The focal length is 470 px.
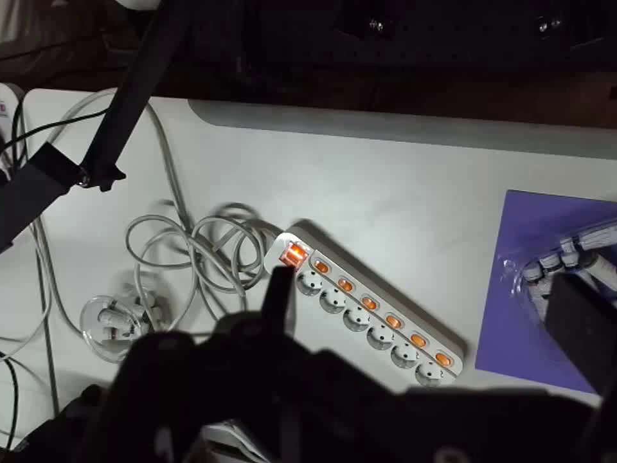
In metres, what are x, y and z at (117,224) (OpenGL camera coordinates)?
(-0.319, 0.012, -0.810)

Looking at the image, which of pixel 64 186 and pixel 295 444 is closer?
pixel 295 444

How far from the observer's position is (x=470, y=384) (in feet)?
2.20

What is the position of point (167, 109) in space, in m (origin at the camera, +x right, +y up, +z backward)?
(-0.211, 0.183, -0.725)

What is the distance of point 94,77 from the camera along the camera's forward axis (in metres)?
0.91

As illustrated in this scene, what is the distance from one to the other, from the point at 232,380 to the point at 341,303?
57.1 cm

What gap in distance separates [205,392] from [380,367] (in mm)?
638

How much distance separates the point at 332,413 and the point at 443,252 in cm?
58.2

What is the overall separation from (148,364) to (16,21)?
1.06 meters

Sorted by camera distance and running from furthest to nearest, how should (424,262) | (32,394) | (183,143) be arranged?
(32,394) → (183,143) → (424,262)

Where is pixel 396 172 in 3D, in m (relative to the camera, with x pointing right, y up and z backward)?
(0.119, 0.080, -0.631)

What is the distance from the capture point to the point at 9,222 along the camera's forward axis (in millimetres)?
438

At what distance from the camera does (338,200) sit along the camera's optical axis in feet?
2.19

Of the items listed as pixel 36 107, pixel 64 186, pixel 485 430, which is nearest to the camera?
pixel 485 430

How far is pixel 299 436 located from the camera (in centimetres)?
10.0

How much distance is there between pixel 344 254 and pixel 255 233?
0.440 ft

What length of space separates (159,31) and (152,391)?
17.27 inches

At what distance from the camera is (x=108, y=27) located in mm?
988

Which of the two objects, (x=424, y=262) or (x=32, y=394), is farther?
(x=32, y=394)

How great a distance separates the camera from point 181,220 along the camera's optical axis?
756 mm

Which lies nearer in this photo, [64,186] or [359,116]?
[64,186]

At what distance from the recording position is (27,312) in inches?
36.86

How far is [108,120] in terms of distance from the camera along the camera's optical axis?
47.3 centimetres
